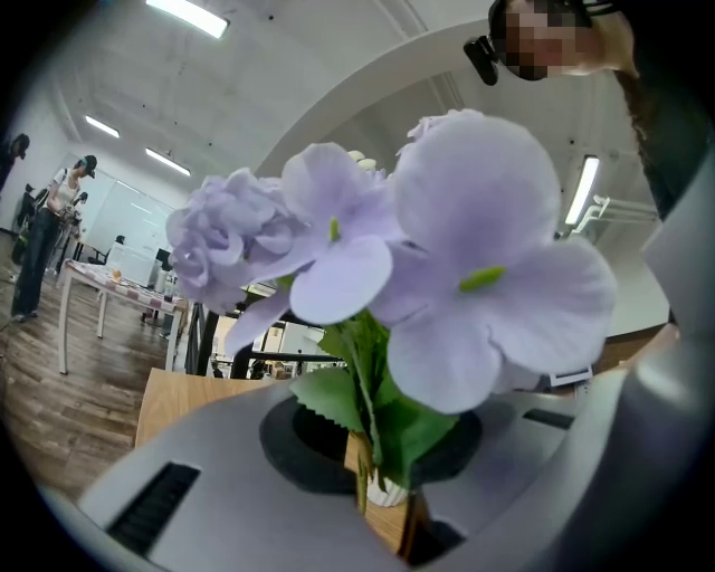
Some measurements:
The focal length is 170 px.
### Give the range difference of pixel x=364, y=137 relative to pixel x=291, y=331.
about -5.58 meters

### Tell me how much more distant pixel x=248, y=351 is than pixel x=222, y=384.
about 0.24 meters

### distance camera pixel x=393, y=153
about 2.18 meters

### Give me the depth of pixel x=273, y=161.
about 1.20 meters

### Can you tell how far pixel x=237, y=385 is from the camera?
about 0.36 meters

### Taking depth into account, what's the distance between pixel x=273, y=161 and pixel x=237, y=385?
about 1.67 meters

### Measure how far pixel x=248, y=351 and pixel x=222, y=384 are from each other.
about 0.26 meters

